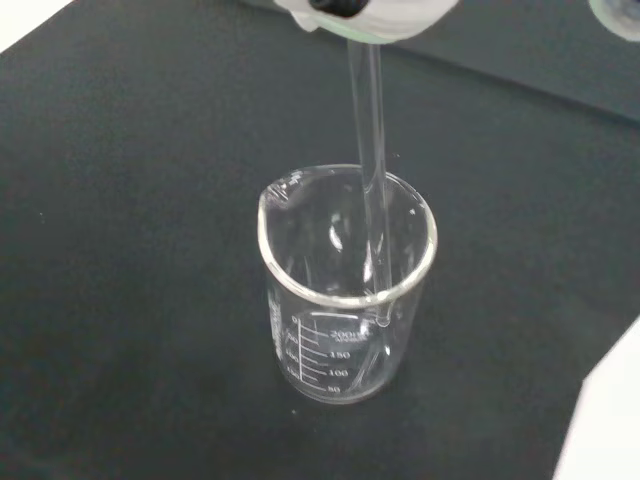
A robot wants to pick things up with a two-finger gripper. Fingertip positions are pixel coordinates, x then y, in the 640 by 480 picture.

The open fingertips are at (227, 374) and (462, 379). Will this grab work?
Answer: No

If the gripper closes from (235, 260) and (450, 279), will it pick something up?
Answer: Yes

